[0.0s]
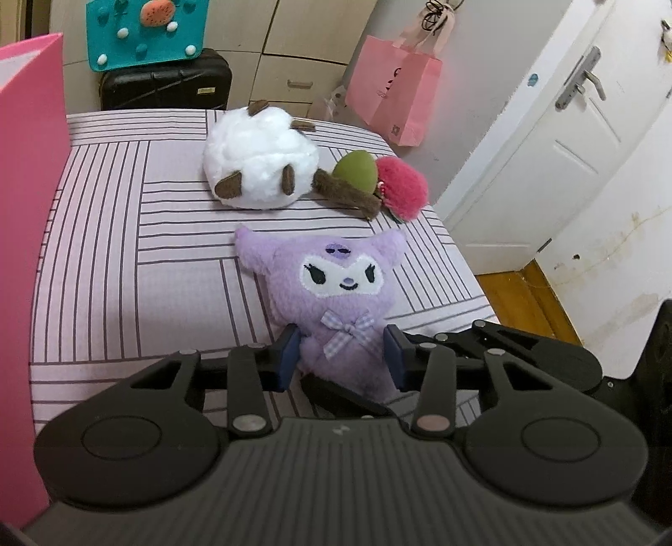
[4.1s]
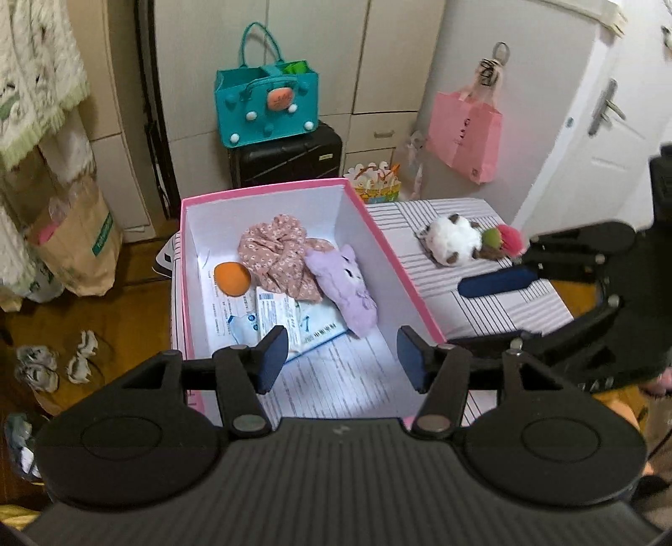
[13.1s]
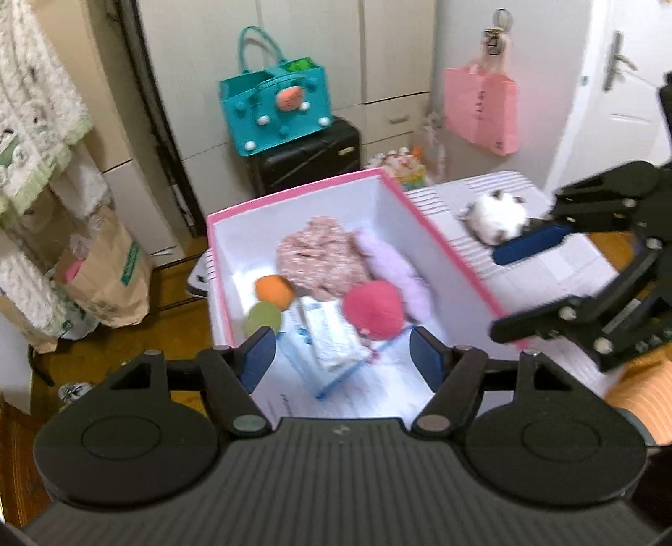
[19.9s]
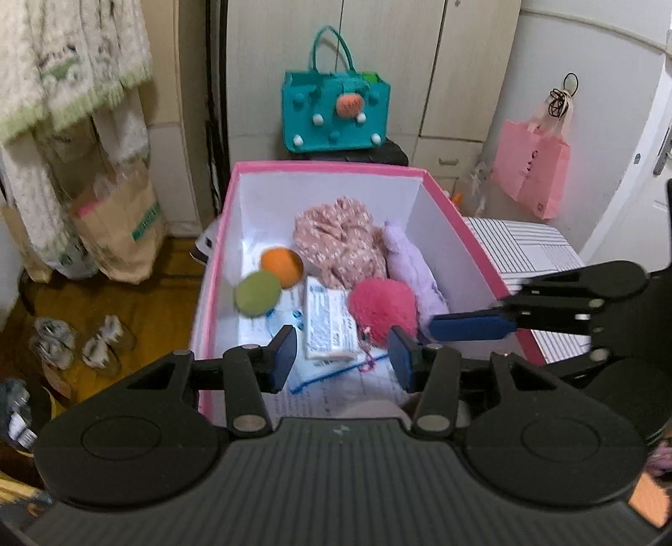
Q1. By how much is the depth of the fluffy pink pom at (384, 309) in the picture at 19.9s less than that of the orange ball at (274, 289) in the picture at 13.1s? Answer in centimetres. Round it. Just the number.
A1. 8

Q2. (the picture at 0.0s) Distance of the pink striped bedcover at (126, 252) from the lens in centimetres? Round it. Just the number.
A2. 16

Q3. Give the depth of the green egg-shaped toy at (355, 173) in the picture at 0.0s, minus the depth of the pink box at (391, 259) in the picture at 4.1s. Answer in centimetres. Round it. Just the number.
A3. -7

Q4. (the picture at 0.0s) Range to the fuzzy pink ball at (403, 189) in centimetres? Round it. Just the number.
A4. 26

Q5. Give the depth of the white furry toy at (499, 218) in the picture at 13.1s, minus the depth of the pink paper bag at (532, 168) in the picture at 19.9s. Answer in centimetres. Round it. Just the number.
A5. -49

